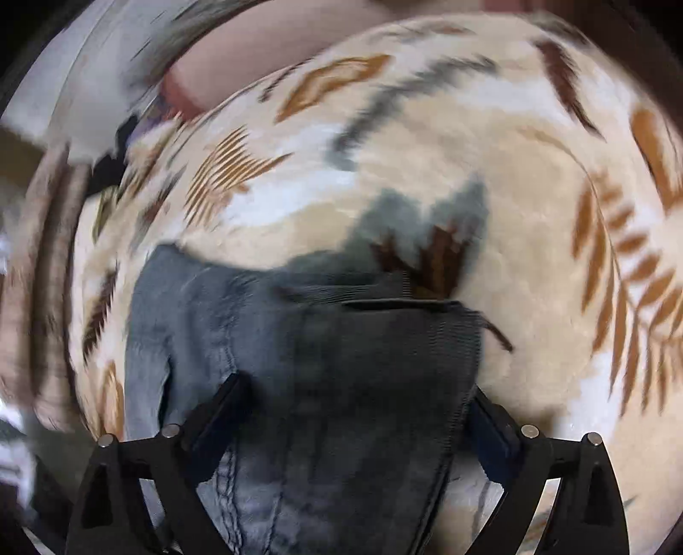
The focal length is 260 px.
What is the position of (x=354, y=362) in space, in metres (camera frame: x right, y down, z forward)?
(0.003, 0.025, 0.101)

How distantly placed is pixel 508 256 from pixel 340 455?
0.112 metres

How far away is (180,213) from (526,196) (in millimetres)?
323

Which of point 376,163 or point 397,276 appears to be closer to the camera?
point 397,276

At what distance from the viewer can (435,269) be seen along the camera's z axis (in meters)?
0.121

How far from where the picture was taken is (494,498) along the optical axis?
0.077 metres

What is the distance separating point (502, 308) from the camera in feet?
0.328

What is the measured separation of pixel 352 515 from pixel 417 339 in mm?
81

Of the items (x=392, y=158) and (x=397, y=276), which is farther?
(x=392, y=158)

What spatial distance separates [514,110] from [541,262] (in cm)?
11.8

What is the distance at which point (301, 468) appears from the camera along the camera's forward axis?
0.095 meters

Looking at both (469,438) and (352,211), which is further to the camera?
(352,211)

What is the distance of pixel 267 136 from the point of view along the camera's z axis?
22.1 centimetres

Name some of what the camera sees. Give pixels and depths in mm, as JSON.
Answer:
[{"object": "pants", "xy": [342, 363], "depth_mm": 102}, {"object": "blanket", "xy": [491, 171], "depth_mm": 113}]

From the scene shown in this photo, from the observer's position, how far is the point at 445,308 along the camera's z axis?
0.346 feet

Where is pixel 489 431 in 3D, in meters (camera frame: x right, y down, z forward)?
(0.050, 0.046, 0.073)

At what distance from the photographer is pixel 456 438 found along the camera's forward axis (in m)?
0.088

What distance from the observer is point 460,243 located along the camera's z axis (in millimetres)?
118
